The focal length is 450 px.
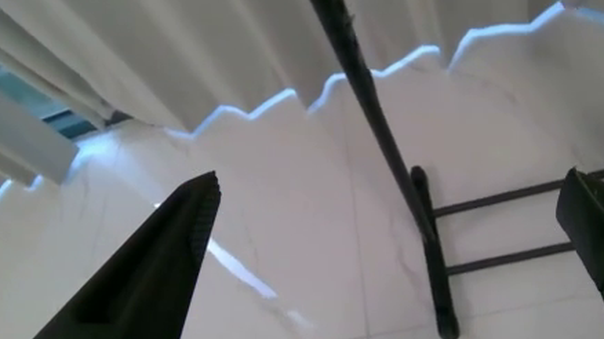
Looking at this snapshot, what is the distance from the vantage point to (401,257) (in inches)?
38.07

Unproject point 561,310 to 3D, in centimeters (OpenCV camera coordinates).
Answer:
(48.3, 26.3, 77.2)

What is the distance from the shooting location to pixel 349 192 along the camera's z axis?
3.685 ft

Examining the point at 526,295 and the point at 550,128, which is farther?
the point at 550,128

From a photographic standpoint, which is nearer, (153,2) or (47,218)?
(153,2)

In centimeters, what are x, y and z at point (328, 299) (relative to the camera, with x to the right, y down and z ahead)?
(6.1, 29.0, 98.2)

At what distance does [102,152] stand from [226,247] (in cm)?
70.1

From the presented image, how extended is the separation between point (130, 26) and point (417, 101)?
2.510 feet

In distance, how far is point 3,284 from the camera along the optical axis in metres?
1.448

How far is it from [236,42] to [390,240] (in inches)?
26.59

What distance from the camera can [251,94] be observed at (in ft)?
4.543

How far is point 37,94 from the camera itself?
1.577 metres

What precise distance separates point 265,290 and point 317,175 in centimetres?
32.5

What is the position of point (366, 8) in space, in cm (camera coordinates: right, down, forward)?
(16.8, -41.2, 117.0)

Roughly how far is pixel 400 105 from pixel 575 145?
45.2 cm

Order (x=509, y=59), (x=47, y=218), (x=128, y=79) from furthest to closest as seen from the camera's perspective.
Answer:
1. (x=47, y=218)
2. (x=128, y=79)
3. (x=509, y=59)

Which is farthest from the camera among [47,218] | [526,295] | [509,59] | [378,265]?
[47,218]

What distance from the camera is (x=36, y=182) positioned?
1668 millimetres

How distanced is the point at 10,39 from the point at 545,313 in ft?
4.827

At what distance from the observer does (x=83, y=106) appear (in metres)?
1.547

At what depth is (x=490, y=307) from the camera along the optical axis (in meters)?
0.828

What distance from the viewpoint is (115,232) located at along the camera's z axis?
138.4 cm

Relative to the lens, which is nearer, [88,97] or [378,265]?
[378,265]
